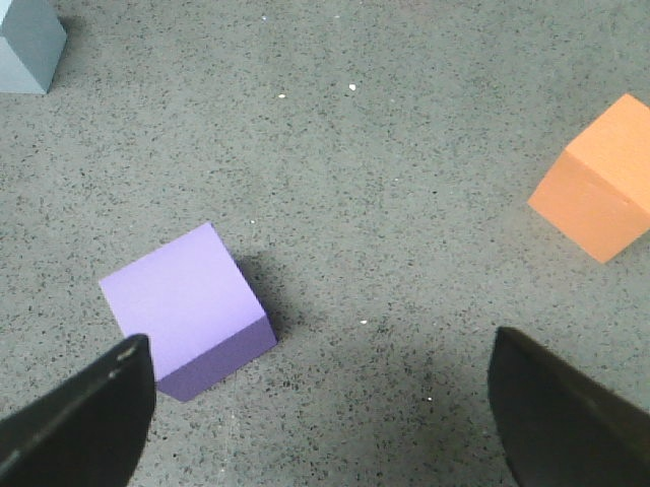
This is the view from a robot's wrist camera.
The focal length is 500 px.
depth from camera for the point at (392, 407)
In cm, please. I'd say 28 cm.
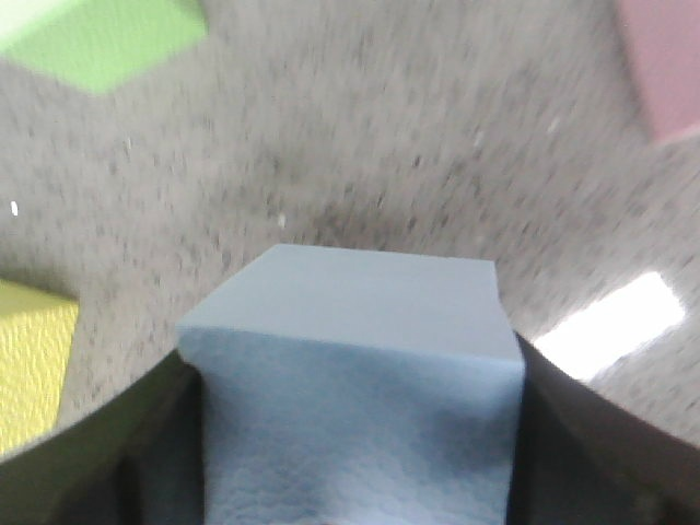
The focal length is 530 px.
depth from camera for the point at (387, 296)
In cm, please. I'd say 11 cm.
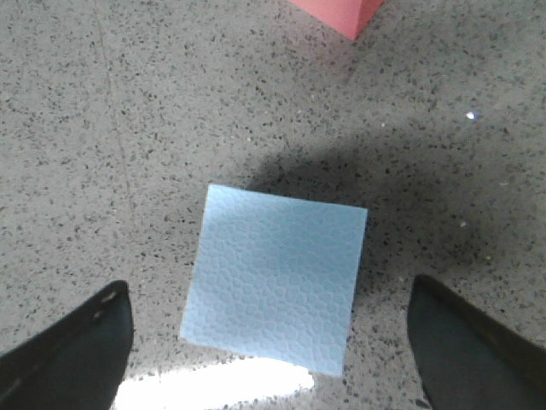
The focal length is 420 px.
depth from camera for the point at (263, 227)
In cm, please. I'd say 16 cm.
